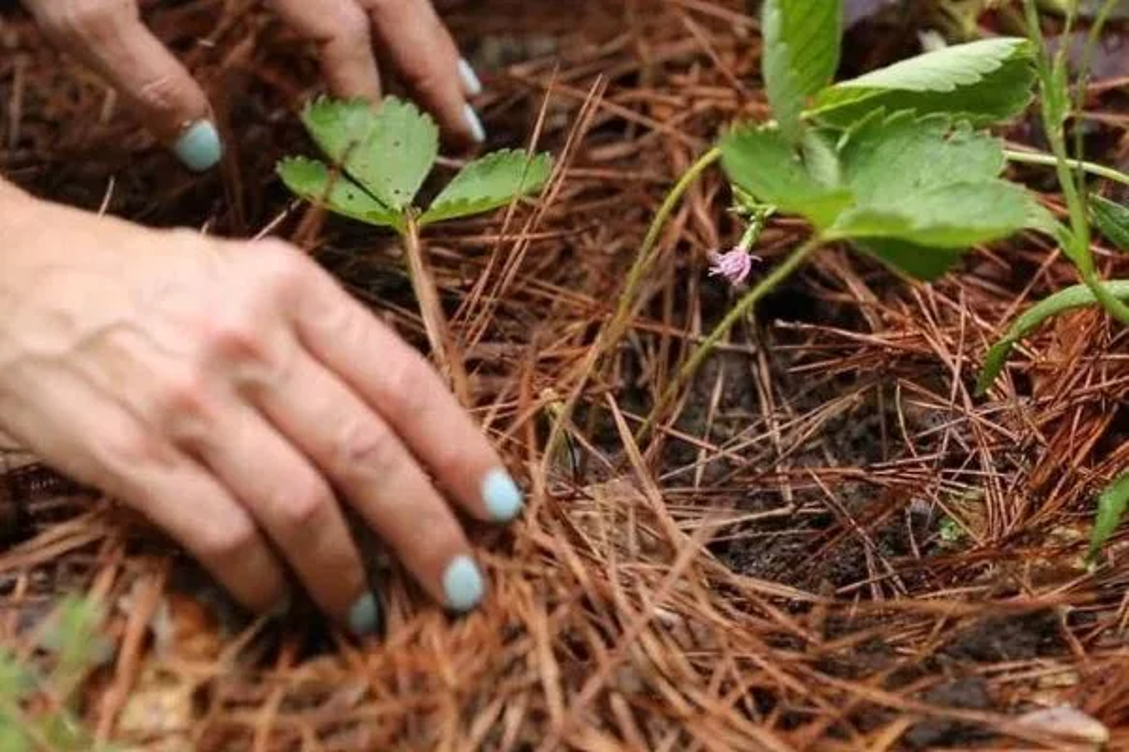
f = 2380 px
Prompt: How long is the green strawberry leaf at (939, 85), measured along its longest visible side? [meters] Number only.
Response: 0.069

